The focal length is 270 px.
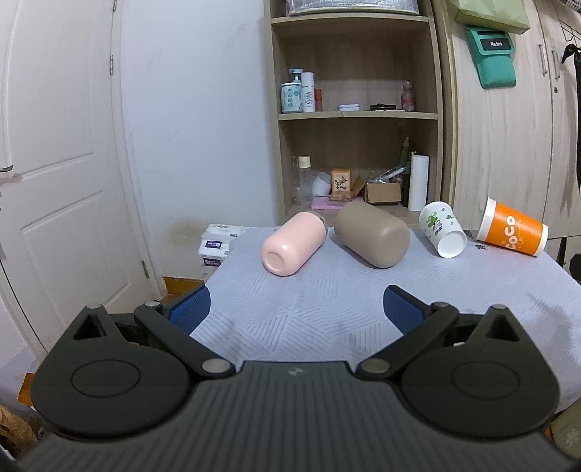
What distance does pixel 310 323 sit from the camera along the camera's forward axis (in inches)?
11.04

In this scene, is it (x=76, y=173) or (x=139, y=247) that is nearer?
(x=76, y=173)

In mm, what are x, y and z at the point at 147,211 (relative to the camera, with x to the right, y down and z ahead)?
(-789, -69, 1320)

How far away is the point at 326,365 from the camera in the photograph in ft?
0.20

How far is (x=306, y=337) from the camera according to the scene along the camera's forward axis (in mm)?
259

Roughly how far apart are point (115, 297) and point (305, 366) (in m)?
1.39

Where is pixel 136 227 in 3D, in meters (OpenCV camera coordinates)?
(-0.833, 0.018, 1.274)

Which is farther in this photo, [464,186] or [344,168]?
[344,168]

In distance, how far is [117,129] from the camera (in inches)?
42.35

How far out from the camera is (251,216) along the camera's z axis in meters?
1.25

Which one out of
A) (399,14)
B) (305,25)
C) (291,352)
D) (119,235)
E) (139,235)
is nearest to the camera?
(291,352)

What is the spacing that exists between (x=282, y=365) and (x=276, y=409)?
1.5 cm

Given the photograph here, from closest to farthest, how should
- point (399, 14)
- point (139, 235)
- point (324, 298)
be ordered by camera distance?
1. point (324, 298)
2. point (399, 14)
3. point (139, 235)

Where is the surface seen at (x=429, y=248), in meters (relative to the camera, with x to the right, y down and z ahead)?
(0.229, 0.040, 0.417)

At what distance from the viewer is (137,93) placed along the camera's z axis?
3.541ft

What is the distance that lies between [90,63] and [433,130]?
4.649ft

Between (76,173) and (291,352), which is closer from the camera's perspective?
(291,352)

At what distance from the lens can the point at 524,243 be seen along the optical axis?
33.9 centimetres

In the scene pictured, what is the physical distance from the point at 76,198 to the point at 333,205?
41.08 inches

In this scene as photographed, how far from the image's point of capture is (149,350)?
60mm

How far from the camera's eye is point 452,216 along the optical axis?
39.0 centimetres

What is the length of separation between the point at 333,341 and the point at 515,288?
0.27 metres

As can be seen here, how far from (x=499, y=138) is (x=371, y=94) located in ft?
1.63
